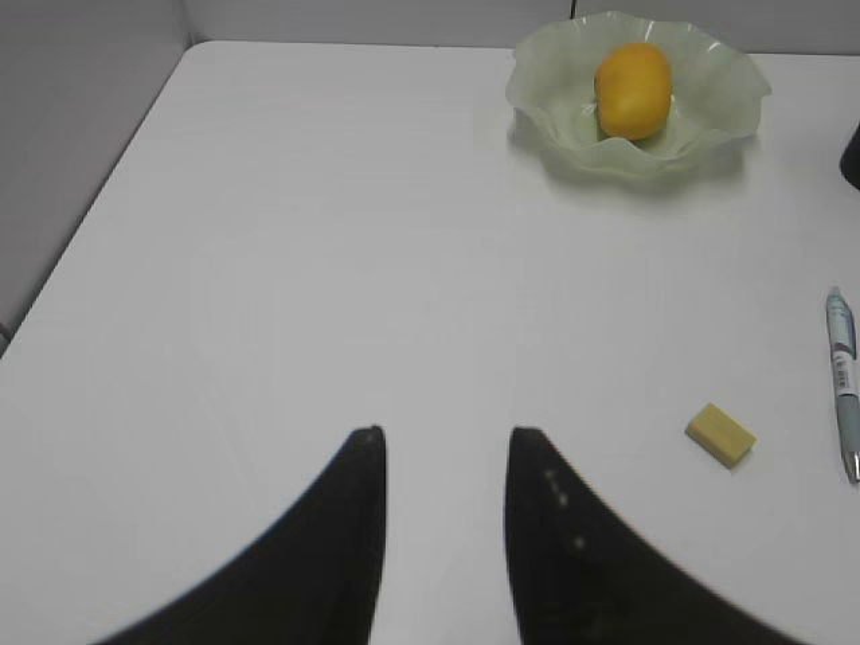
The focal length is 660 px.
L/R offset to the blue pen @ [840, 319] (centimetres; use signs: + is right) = 26.4
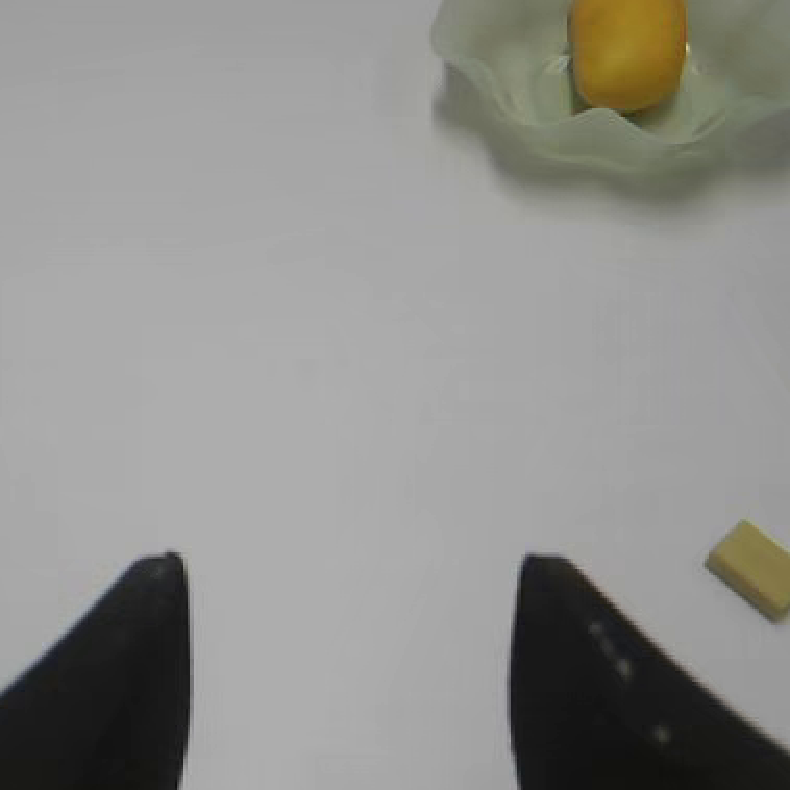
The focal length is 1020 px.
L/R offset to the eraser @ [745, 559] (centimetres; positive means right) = 15.2
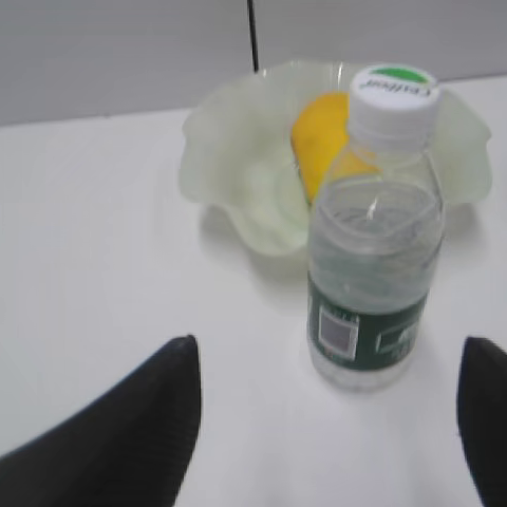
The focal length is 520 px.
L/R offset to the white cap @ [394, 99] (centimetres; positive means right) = 2.2
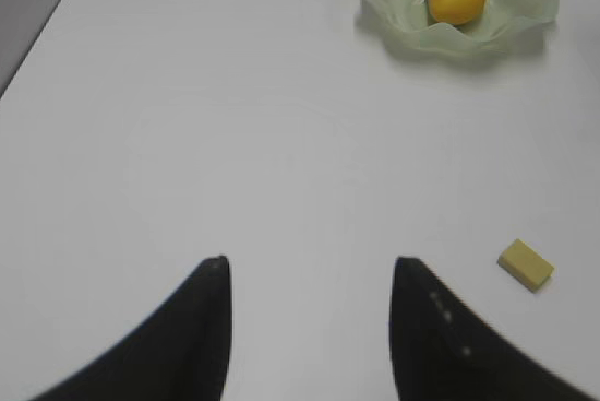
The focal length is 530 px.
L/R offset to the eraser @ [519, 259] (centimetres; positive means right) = 15.3
